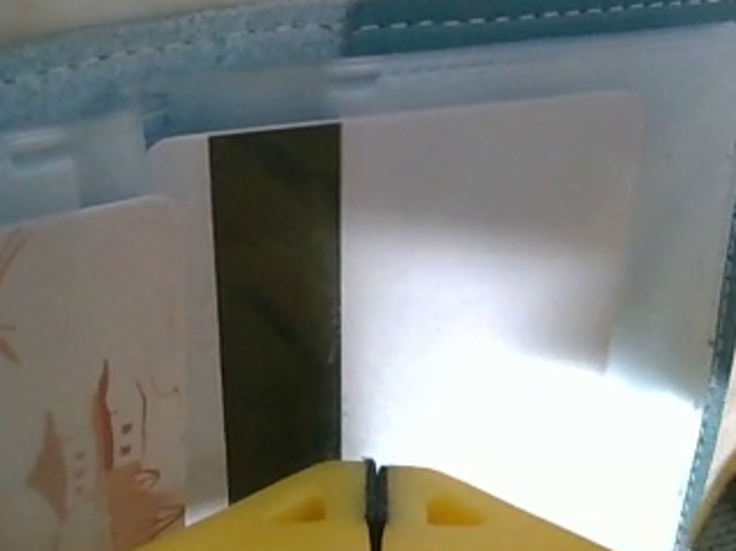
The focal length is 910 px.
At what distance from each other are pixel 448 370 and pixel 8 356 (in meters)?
0.056

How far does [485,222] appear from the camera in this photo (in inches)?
4.27

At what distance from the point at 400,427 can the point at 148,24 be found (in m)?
0.057

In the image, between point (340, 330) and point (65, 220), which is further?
point (340, 330)

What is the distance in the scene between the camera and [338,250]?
9.6 centimetres

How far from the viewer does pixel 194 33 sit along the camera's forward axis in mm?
85

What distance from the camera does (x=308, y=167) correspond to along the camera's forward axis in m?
0.090

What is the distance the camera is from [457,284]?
0.110 meters

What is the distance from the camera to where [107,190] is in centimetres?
7.8

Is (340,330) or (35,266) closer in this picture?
(35,266)

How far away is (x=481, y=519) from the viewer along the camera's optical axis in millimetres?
81

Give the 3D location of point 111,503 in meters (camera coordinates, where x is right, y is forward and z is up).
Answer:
(-0.024, 0.087, -0.021)

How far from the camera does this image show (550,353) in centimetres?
12.7

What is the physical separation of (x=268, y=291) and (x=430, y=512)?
0.026 metres

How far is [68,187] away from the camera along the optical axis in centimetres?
7.5

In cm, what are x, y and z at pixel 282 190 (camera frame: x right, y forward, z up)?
(-0.8, 8.9, 0.8)

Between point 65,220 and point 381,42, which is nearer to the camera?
point 65,220

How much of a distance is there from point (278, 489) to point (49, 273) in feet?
0.094

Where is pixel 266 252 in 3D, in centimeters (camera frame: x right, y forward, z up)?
(-1.0, 9.0, 0.2)

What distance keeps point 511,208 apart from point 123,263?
50 millimetres
